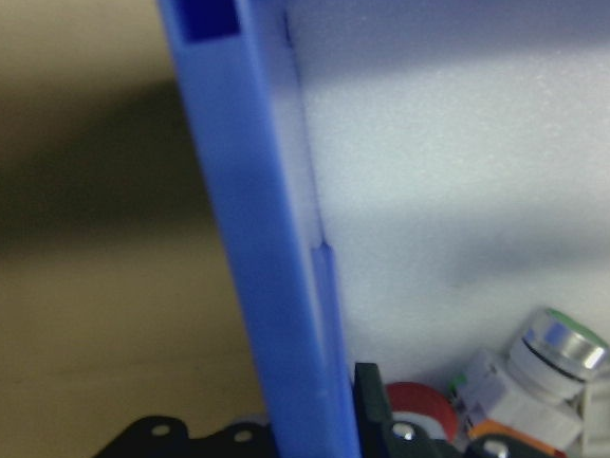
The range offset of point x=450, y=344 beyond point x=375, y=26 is 3.6 centimeters.
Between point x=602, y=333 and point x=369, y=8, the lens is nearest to point x=369, y=8.
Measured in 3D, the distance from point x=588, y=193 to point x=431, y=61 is 7.7 centimeters.
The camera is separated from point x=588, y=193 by 18.3 centimeters.
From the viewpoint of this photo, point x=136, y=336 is 23.6 centimeters away.
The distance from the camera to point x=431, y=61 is 17.0 centimeters.
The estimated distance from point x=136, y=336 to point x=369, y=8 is 17.8 centimeters.
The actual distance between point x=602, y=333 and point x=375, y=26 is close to 15.0 centimeters.
